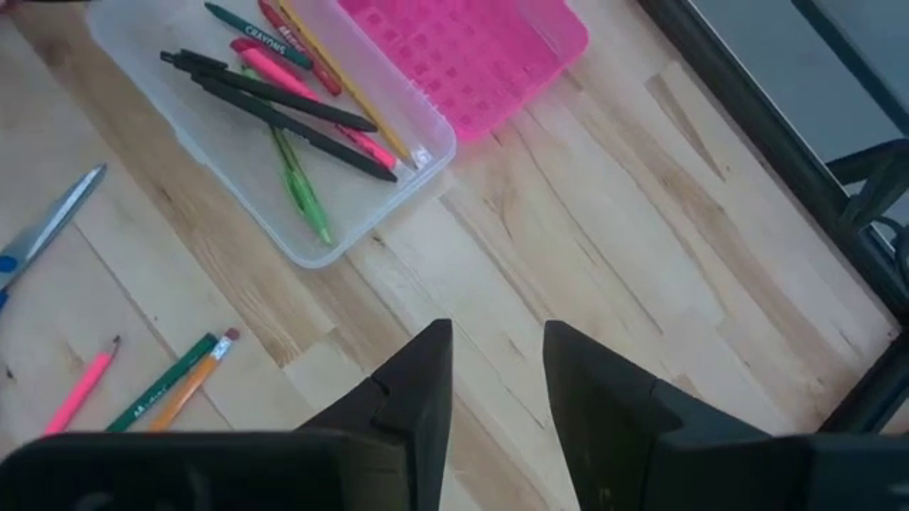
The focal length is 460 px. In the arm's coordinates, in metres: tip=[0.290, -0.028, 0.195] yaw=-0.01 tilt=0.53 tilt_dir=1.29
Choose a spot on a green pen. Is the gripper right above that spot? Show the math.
Green pen: at (298, 185)
Going straight down, the gripper lands at: (423, 331)
Gap right in the image ≈ -0.086 m
Gap up in the image ≈ 0.096 m
Image right, in the arm's axes = (cos(yaw), sin(yaw)) = (cos(-0.01), sin(-0.01)) = (1.000, -0.010)
Image up, in the arm's axes = (-sin(yaw), cos(yaw)) = (0.010, 1.000)
Move = gap right × image right + gap up × image up = -0.086 × (1.000, -0.010) + 0.096 × (0.010, 1.000) = (-0.085, 0.097) m
Target = tip + move = (0.290, -0.028) + (-0.085, 0.097) = (0.205, 0.069) m
Distance to move = √((-0.085)² + 0.097²) = 0.129 m
Lined up (within 0.02 m)? 0.129 ≥ 0.02, so no
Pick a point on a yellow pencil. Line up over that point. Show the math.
Yellow pencil: at (310, 40)
Going straight down, the gripper lands at: (423, 331)
Gap right in the image ≈ -0.085 m
Gap up in the image ≈ 0.202 m
Image right, in the arm's axes = (cos(yaw), sin(yaw)) = (cos(-0.01), sin(-0.01)) = (1.000, -0.010)
Image up, in the arm's axes = (-sin(yaw), cos(yaw)) = (0.010, 1.000)
Move = gap right × image right + gap up × image up = -0.085 × (1.000, -0.010) + 0.202 × (0.010, 1.000) = (-0.083, 0.203) m
Target = tip + move = (0.290, -0.028) + (-0.083, 0.203) = (0.207, 0.175) m
Distance to move = √((-0.083)² + 0.203²) = 0.219 m
Lined up before moving (within 0.02 m)? 0.219 ≥ 0.02, so no
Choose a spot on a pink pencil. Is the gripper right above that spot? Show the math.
Pink pencil: at (102, 361)
Going straight down, the gripper lands at: (423, 331)
Gap right in the image ≈ -0.197 m
Gap up in the image ≈ -0.020 m
Image right, in the arm's axes = (cos(yaw), sin(yaw)) = (cos(-0.01), sin(-0.01)) = (1.000, -0.010)
Image up, in the arm's axes = (-sin(yaw), cos(yaw)) = (0.010, 1.000)
Move = gap right × image right + gap up × image up = -0.197 × (1.000, -0.010) + (-0.020) × (0.010, 1.000) = (-0.197, -0.018) m
Target = tip + move = (0.290, -0.028) + (-0.197, -0.018) = (0.093, -0.046) m
Distance to move = √((-0.197)² + (-0.018)²) = 0.198 m
Lined up (within 0.02 m)? 0.198 ≥ 0.02, so no
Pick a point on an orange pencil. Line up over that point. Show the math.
Orange pencil: at (206, 366)
Going straight down, the gripper lands at: (423, 331)
Gap right in the image ≈ -0.137 m
Gap up in the image ≈ -0.023 m
Image right, in the arm's axes = (cos(yaw), sin(yaw)) = (cos(-0.01), sin(-0.01)) = (1.000, -0.010)
Image up, in the arm's axes = (-sin(yaw), cos(yaw)) = (0.010, 1.000)
Move = gap right × image right + gap up × image up = -0.137 × (1.000, -0.010) + (-0.023) × (0.010, 1.000) = (-0.137, -0.022) m
Target = tip + move = (0.290, -0.028) + (-0.137, -0.022) = (0.153, -0.050) m
Distance to move = √((-0.137)² + (-0.022)²) = 0.139 m
Lined up before moving (within 0.02 m)? 0.139 ≥ 0.02, so no
